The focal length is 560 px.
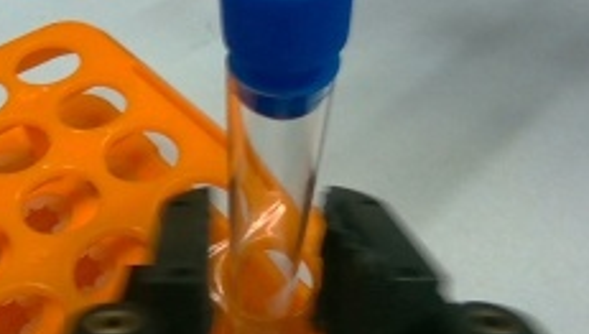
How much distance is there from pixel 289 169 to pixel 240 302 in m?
0.032

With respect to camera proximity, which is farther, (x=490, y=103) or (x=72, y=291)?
(x=490, y=103)

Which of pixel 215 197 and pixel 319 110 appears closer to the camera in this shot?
pixel 319 110

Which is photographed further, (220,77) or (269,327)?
(220,77)

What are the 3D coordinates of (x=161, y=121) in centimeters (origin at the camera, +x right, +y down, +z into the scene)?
(-3.4, -1.2, 13.9)

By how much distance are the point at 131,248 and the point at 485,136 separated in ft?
0.497

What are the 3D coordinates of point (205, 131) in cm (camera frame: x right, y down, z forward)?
(-2.3, -0.9, 13.8)

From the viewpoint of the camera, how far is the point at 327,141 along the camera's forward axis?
21.0 cm

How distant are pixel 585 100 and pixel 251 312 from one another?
198 millimetres

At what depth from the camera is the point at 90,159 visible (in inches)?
5.04

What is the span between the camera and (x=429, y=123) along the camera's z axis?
22.1 centimetres

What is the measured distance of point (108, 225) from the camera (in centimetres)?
11.7

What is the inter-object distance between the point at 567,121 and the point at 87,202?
0.613 ft

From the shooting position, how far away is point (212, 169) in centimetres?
13.0

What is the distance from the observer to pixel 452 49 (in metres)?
0.254

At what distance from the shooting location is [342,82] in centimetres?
23.2

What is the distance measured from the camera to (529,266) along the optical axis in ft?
0.599

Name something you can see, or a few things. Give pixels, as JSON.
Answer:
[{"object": "clear test tube", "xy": [276, 184]}]
